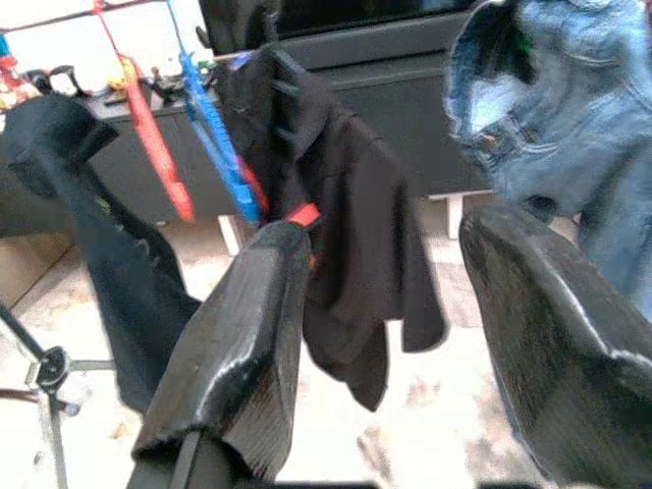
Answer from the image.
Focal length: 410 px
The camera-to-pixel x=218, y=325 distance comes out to 6cm.
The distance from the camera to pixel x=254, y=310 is 6cm.
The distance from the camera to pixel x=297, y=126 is 37cm.
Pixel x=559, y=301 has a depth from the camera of 6cm.
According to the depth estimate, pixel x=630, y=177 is 27cm from the camera.
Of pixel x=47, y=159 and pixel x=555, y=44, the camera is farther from pixel x=47, y=159.
